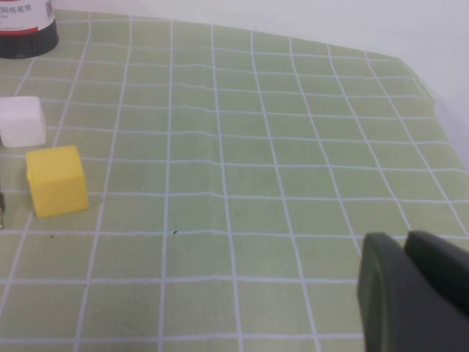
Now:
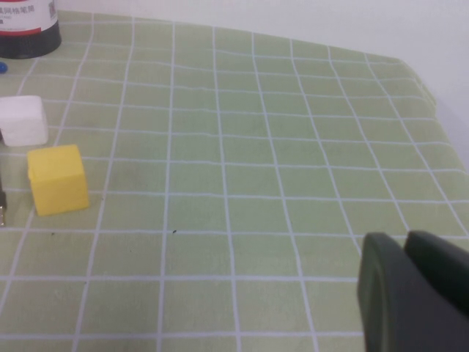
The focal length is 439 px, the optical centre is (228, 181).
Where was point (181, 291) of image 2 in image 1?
[182, 293]
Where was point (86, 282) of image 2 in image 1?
[87, 285]
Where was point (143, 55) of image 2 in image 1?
[141, 54]
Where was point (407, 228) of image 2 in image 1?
[409, 228]
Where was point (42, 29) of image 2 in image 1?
[39, 28]
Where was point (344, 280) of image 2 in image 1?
[345, 282]
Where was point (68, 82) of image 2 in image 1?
[66, 82]
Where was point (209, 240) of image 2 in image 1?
[210, 241]
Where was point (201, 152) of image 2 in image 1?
[200, 153]
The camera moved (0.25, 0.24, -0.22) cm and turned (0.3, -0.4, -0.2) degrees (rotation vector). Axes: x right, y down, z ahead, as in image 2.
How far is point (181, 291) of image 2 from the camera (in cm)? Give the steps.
Match in image 1: (182, 293)
Lens distortion: small
Without the rotation = (182, 293) rotated by (-0.3, 0.4, 0.2) degrees = (185, 295)
Disparity in x = 185 − 181 = 4 px, too small to triangulate
Depth ≈ 29.4 cm
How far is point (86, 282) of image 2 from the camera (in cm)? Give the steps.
Match in image 1: (87, 285)
Lens distortion: small
Without the rotation = (87, 285) rotated by (-0.3, 0.4, 0.2) degrees = (90, 287)
Disparity in y = 287 − 282 = 5 px, too small to triangulate
Depth ≈ 29.0 cm
